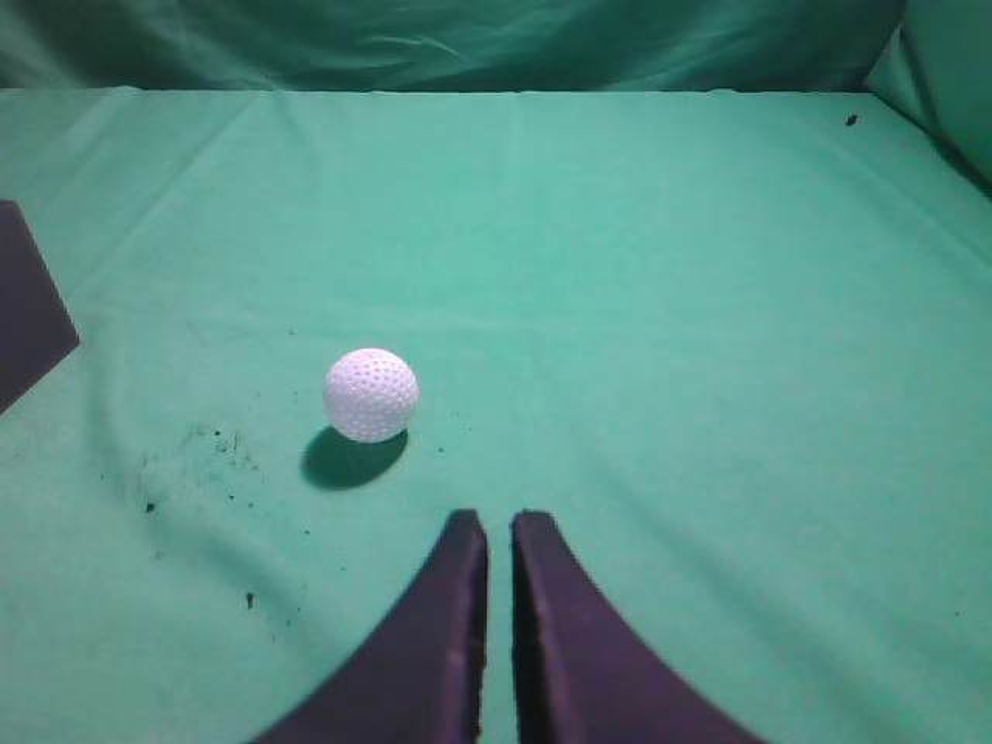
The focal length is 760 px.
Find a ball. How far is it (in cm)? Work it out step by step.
Pixel: (374, 396)
Edge pixels: (351, 439), (388, 352)
Apparent size = √((388 − 351)² + (439 − 352)²) = 95 px
Real size ≈ 3.9 cm
Depth = focal length × real size / apparent size = 760 × 3.9 / 95 = 31.2 cm
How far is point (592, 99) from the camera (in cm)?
64.2
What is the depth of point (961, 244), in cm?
43.7
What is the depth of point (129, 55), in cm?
71.4
